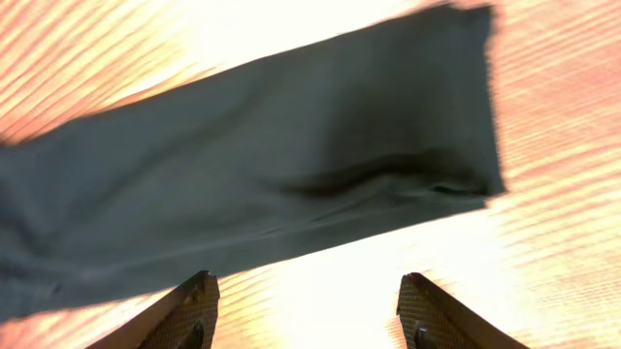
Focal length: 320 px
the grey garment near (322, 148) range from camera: 23.4 centimeters
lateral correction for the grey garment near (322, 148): right
